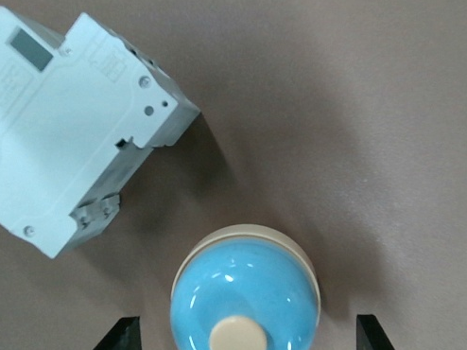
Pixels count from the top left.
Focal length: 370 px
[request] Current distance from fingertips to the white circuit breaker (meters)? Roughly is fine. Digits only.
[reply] 0.11
